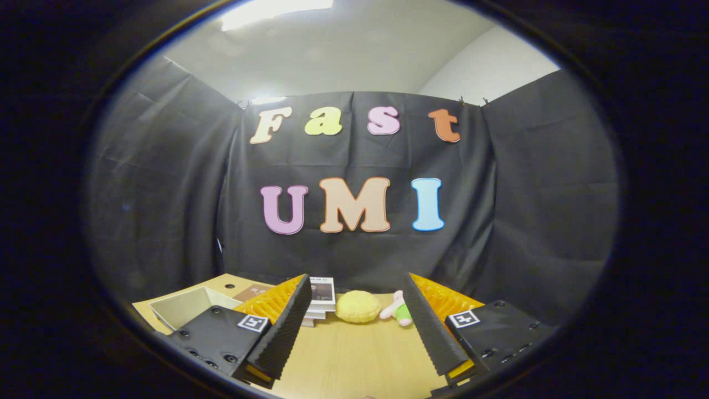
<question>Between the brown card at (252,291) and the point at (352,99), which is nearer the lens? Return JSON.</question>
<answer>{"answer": "brown card at (252,291)"}</answer>
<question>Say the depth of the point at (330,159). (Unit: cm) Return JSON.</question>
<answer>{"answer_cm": 100.5}</answer>
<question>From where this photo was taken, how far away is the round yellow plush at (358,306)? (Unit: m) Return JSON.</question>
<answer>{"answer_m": 0.535}</answer>
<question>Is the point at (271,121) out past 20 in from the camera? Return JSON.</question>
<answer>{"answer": true}</answer>
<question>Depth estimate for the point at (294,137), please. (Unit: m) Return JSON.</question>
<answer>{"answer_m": 1.033}</answer>
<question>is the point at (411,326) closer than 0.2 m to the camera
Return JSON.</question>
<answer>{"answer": false}</answer>
